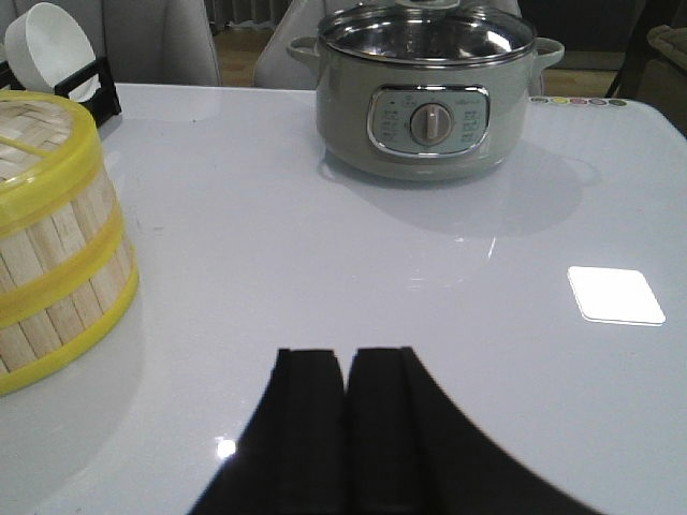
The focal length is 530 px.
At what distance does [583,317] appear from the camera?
422mm

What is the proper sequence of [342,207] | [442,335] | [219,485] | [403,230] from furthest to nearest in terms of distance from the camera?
[342,207] → [403,230] → [442,335] → [219,485]

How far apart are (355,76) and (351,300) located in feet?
0.764

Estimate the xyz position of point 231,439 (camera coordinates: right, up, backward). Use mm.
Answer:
(-69, -122, -335)

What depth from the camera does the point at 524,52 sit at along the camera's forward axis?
1.723ft

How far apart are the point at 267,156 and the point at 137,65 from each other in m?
0.468

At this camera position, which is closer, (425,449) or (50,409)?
(425,449)

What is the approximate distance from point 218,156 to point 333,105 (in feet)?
0.554

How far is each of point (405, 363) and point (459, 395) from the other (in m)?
0.274

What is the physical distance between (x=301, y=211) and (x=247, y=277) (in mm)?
115

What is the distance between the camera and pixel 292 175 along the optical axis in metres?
0.613

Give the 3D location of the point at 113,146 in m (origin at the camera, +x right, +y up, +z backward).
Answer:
(-0.287, 0.125, -0.673)

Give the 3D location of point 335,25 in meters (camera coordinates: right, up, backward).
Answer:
(-0.005, 0.256, -0.618)

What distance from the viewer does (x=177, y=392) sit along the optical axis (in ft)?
1.195

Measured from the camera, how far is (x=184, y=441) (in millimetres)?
334

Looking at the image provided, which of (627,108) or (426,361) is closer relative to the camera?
(426,361)

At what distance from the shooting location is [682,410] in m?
0.352

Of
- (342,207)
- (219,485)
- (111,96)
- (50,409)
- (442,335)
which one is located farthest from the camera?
(111,96)

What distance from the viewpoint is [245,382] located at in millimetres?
371

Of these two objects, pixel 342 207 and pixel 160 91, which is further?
pixel 160 91

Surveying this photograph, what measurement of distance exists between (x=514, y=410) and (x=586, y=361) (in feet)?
0.250

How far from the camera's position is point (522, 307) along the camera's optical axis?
43.0cm

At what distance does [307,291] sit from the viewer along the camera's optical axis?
1.466 feet
